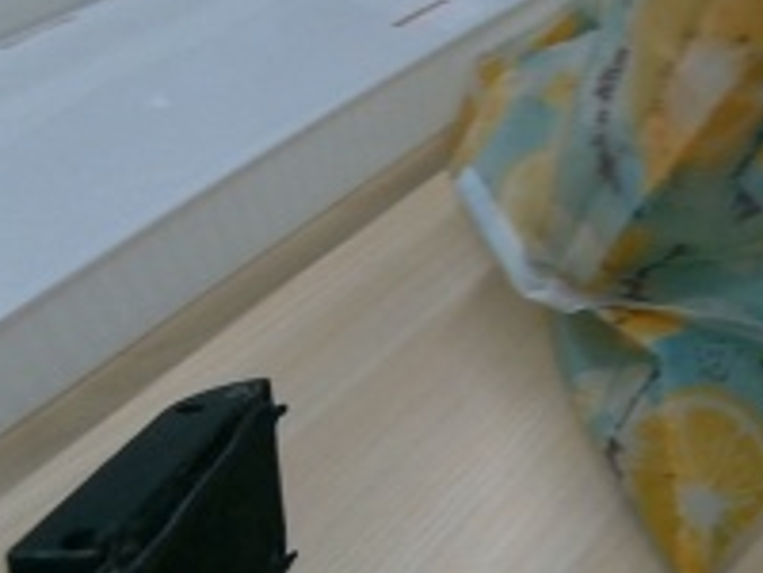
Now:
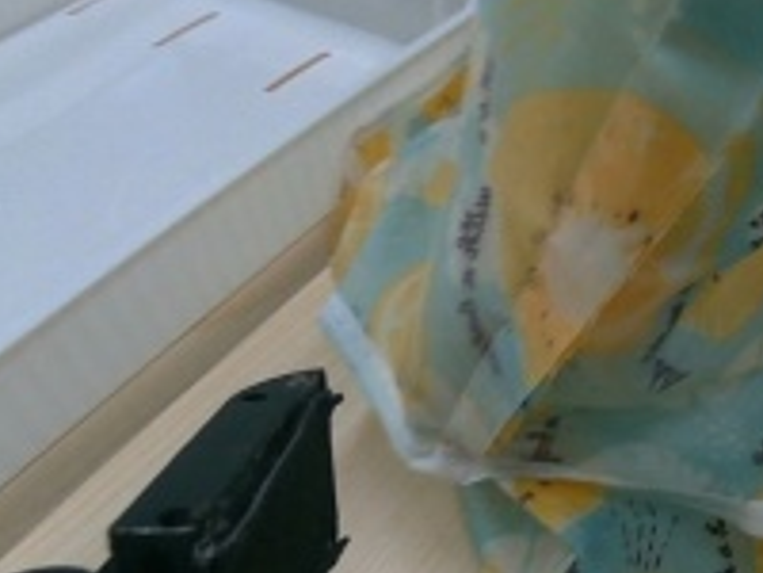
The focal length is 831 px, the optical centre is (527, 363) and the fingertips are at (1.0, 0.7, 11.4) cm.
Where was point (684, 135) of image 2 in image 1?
out of view
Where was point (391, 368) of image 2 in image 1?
[512, 225]
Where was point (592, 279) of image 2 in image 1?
[707, 90]
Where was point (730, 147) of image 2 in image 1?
out of view
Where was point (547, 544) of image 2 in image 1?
[631, 371]
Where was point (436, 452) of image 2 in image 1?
[549, 285]
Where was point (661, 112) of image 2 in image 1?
out of view
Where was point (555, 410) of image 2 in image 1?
[650, 250]
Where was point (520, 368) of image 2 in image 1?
[638, 182]
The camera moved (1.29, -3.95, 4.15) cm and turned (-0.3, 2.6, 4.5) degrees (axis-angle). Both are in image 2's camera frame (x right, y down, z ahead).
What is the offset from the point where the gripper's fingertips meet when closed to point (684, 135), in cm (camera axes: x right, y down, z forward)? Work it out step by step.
In image 1: out of view, so can't triangulate
Estimated depth ≈ 9.5 cm
Right of the camera = (x - centre x) · depth / focal length = (684 - 527) · 9.5 / 831 = 1.8 cm
Down from the camera = (y - centre y) · depth / focal length = (135 - 363) · 9.5 / 831 = -2.6 cm
From the fingertips = (right, down, depth) - fingertips = (1.8, -2.6, 9.5) - (1.0, 0.7, 11.4) = (0.8, -3.3, -1.9) cm
Between the fingers? no
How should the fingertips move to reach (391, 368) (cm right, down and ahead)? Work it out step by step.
In image 1: (512, 225)
Lens distortion: small
Corrected for the turn = (512, 225) rotated by (0.3, -2.6, -4.5) degrees = (463, 223)
Parallax in y = 223 - 368 = -145 px
Pixels from centre = 223 - 363 = -140 px
Depth = (focal length · move down - pixels from centre · move ahead) / parallax = (831 · (-3.95) - (-140) · 4.15) / (-145) = (-3282.45 - (-581)) / (-145) = -2701.45 / (-145) = 18.6 cm
Right of the camera = (x - centre x) · depth / focal length = (391 - 527) · 18.6 / 831 = -3.0 cm
Down from the camera = (y - centre y) · depth / focal length = (368 - 363) · 18.6 / 831 = 0.1 cm
From the fingertips = (right, down, depth) - fingertips = (-3.0, 0.1, 18.6) - (1.0, 0.7, 11.4) = (-4.0, -0.6, 7.2) cm
Between the fingers? no
